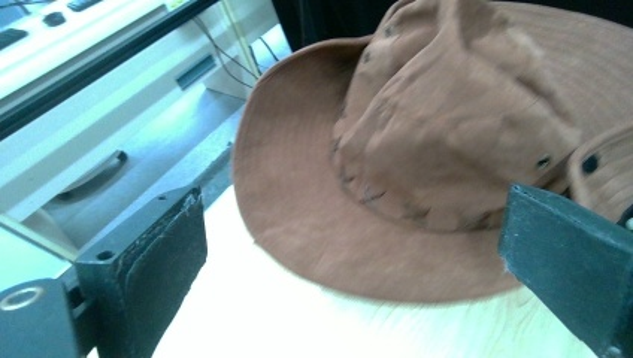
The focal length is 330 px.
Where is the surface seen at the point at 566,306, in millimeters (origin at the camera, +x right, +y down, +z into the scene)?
(58, 30, 75)

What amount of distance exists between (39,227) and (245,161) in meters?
1.574

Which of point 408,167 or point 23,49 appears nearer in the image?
point 408,167

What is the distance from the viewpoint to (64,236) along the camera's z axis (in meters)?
1.498

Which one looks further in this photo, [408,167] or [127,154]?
[127,154]

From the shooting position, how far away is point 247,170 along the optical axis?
11.47 inches

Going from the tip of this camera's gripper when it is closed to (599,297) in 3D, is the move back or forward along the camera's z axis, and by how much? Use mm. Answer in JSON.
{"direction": "back", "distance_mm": 47}

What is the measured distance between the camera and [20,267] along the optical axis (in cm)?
115.3

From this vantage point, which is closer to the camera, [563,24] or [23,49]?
[563,24]

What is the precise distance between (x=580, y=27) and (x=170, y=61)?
1.411m

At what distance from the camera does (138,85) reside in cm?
131.1

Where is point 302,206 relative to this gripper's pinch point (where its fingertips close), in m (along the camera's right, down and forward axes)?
(-0.022, 0.017, 0.172)

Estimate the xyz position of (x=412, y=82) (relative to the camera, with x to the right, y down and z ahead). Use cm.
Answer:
(6.2, -6.3, 21.0)

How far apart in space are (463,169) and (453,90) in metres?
0.050

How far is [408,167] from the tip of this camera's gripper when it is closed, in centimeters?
12.4

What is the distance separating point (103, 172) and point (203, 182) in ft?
2.238

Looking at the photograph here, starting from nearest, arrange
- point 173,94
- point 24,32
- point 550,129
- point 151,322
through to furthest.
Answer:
1. point 151,322
2. point 550,129
3. point 24,32
4. point 173,94

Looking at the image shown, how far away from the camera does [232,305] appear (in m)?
0.454

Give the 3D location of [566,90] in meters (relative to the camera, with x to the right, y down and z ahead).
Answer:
(0.226, -0.081, 0.291)

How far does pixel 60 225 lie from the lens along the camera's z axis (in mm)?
1582

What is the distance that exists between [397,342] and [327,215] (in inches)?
7.88

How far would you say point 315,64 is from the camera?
30.3 cm

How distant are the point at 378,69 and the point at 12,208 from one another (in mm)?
1421

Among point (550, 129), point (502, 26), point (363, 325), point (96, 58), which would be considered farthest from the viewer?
point (96, 58)

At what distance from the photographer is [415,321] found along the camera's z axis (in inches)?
14.86

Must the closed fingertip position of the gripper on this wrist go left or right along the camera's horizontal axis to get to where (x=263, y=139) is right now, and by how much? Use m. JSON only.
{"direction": "left", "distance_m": 0.059}

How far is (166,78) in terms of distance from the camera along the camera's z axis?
54.41 inches
